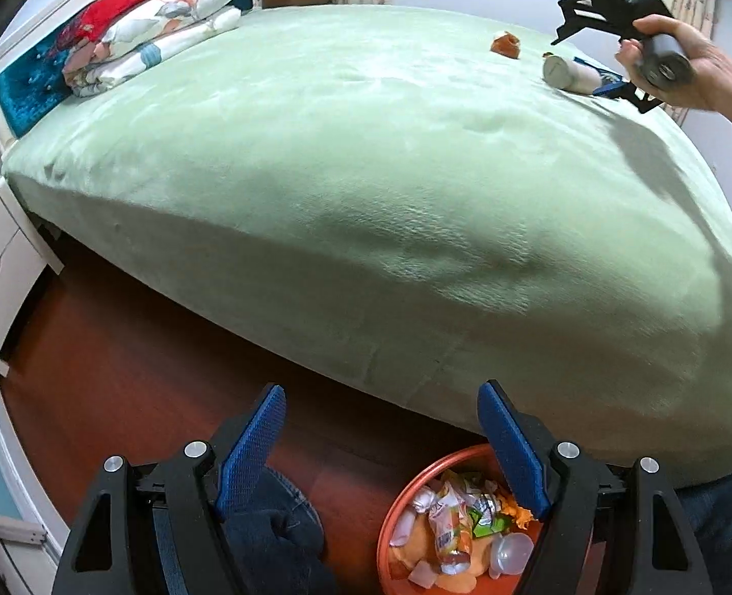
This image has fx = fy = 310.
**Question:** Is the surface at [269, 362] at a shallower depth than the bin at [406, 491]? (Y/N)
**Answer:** N

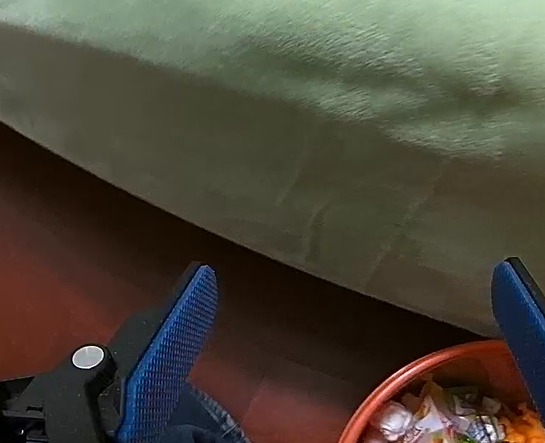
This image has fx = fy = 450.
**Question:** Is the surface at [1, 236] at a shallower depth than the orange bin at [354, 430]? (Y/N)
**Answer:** N

